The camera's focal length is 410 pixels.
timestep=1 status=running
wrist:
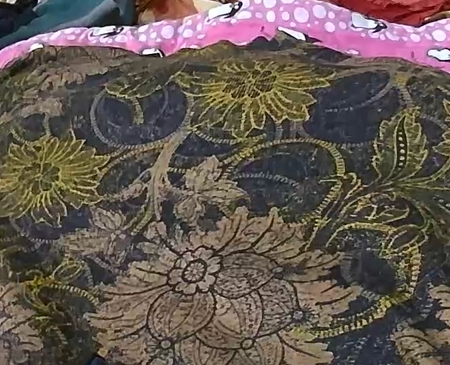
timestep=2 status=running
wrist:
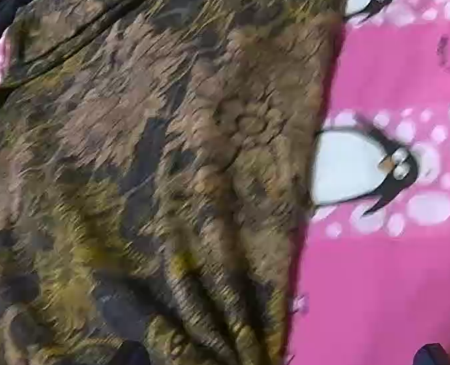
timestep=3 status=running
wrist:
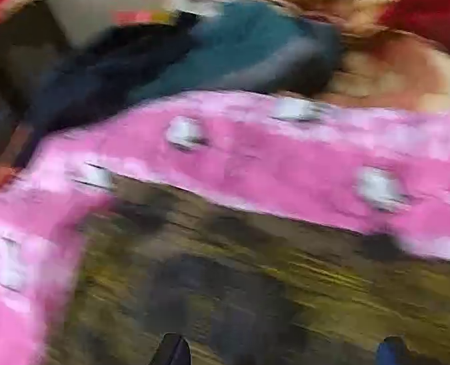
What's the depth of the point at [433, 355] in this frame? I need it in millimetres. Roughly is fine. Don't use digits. one hundred thirty-nine millimetres
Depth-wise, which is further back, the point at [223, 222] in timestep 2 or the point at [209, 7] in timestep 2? the point at [209, 7] in timestep 2
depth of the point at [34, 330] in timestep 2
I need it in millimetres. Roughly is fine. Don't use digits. two hundred eleven millimetres
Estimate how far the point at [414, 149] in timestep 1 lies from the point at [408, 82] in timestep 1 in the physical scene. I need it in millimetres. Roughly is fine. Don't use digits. fifty-three millimetres
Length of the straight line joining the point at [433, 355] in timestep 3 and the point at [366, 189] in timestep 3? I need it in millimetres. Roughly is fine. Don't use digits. one hundred seventy-six millimetres
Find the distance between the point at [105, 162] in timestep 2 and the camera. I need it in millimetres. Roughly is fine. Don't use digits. two hundred seventy-four millimetres
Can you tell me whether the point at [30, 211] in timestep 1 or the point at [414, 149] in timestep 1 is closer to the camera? the point at [414, 149] in timestep 1
